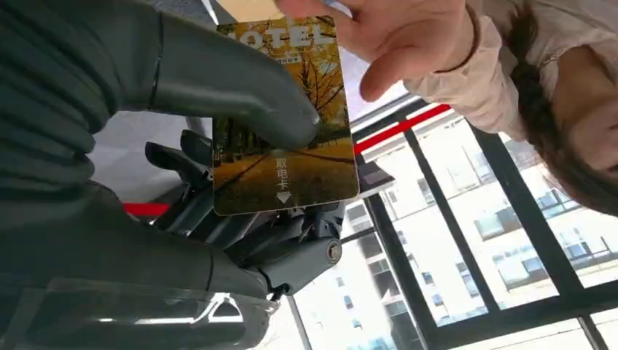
What's the z-distance of the spot at pixel (449, 119) from the camera? approximately 3.26 metres
Determine the distance from the spot at pixel (487, 206) to the spot at pixel (527, 268). approximately 0.64 metres
Tell me the distance from the viewpoint to the spot at pixel (554, 284). approximately 2.74 metres
I want to know how far the spot at pixel (544, 220) is from the camera. approximately 2.81 metres
